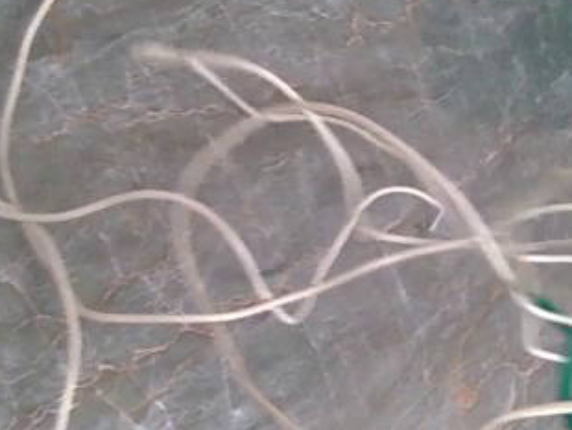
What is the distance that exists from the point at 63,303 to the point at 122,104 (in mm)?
53

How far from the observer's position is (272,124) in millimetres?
218

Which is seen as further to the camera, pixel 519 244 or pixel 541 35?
pixel 541 35

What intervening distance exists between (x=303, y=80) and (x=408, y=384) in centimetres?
10.7

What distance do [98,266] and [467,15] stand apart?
0.190 metres

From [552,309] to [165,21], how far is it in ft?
0.683

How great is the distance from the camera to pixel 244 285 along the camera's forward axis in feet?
0.669

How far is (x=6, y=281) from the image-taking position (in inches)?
6.30

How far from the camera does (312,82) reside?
23.1 centimetres

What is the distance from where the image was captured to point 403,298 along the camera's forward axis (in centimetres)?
24.9

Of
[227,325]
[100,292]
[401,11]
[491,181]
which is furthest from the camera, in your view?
[491,181]

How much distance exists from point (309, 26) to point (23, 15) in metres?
0.094

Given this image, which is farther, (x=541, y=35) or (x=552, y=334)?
(x=541, y=35)

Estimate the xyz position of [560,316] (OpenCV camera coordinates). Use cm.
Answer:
(11.9, 4.4, 31.6)

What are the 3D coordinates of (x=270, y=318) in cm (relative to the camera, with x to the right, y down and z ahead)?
(-0.5, 3.0, 20.9)

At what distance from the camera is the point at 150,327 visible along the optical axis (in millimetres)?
183

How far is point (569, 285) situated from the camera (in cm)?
32.3

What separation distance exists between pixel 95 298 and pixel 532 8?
0.805 feet

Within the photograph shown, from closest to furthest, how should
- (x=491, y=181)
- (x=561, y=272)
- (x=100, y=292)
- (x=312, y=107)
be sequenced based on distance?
(x=100, y=292)
(x=312, y=107)
(x=491, y=181)
(x=561, y=272)

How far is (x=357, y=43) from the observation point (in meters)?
0.247

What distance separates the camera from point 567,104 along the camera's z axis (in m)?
0.340

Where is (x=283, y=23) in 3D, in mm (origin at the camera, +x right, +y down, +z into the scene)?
(-1, -59, 225)
